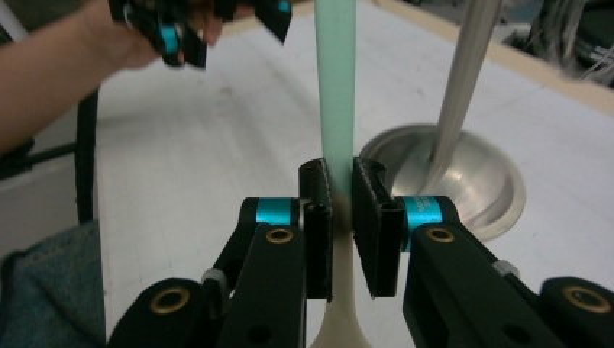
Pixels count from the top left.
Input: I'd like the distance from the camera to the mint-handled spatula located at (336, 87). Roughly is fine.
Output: ~9 centimeters.
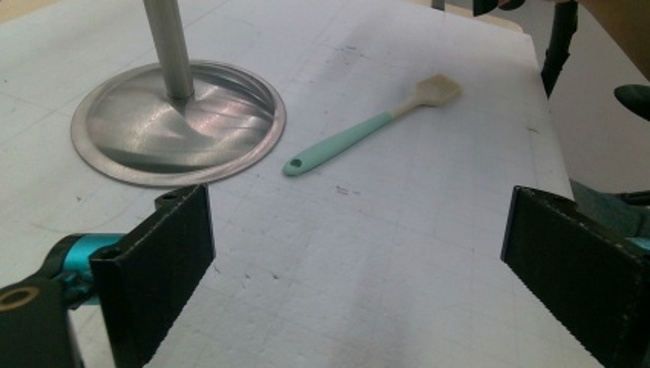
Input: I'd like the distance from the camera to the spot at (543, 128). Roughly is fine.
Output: ~30 centimeters.
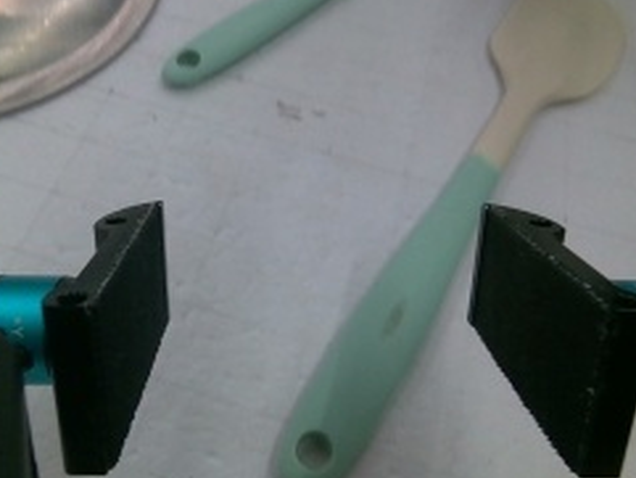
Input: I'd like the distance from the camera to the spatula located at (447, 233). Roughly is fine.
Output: ~17 centimeters.
